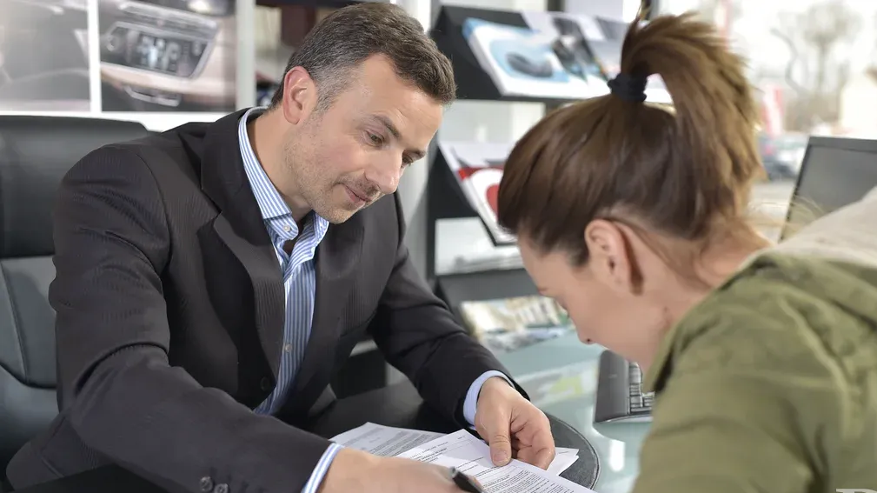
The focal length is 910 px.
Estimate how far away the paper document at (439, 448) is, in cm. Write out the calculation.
Opposite edges: (336, 435), (576, 460)
Real size ≈ 33.7 cm
Size in pixels = √((576 − 336)² + (460 − 435)²) = 241 px
Distance from the camera = focal length × real size / size in pixels = 910 × 33.7 / 241 = 127.2 cm
